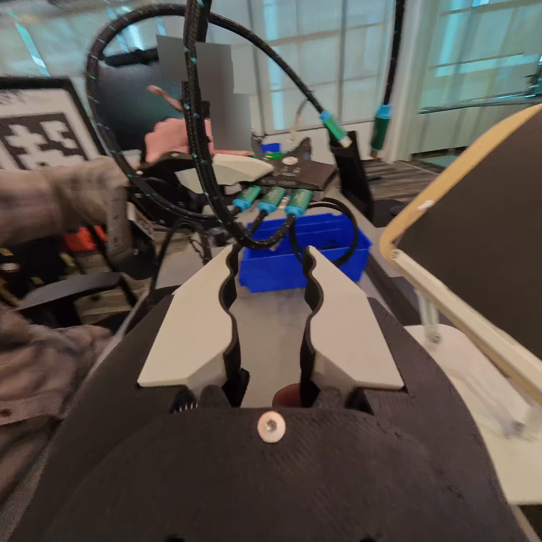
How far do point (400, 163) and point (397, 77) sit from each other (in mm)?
1412

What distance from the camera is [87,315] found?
5.542ft

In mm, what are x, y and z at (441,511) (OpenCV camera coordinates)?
(29, 41, 39)

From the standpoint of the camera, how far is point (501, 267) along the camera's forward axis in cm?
21.1

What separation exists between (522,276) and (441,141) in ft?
18.50

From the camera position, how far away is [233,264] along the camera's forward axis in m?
0.12

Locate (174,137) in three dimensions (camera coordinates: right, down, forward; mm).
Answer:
(-98, -135, 231)

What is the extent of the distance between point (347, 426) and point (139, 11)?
0.723 feet

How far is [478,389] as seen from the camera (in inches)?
12.03

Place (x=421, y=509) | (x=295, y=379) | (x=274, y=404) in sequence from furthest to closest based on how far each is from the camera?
(x=295, y=379)
(x=274, y=404)
(x=421, y=509)

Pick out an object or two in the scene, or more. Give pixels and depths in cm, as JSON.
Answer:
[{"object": "black switch", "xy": [296, 173], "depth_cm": 22.0}, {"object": "blue bin", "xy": [293, 274], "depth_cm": 51.1}]

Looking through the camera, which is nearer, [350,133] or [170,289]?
[170,289]

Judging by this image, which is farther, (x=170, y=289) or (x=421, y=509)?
(x=170, y=289)

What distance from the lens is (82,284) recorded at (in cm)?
60.4

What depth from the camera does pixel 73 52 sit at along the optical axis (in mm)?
3660

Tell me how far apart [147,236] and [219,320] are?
0.20 metres

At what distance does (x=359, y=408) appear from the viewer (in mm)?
62

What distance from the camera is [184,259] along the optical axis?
737mm
